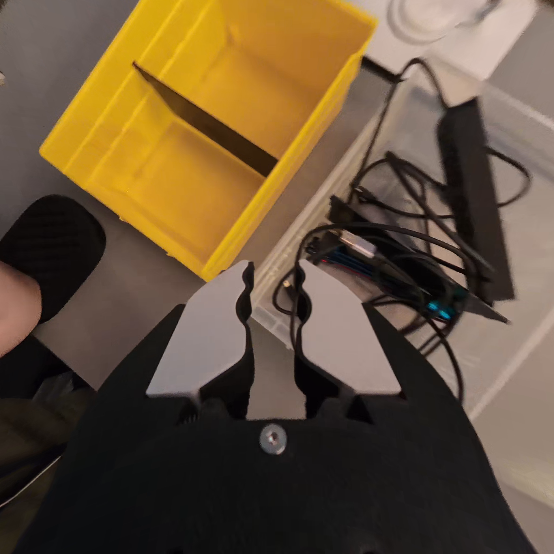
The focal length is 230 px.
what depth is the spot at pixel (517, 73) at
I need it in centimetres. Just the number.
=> 29.0
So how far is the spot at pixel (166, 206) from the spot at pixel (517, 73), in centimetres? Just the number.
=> 48.2
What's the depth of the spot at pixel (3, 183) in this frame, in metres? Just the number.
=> 0.352
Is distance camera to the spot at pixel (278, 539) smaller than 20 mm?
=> No
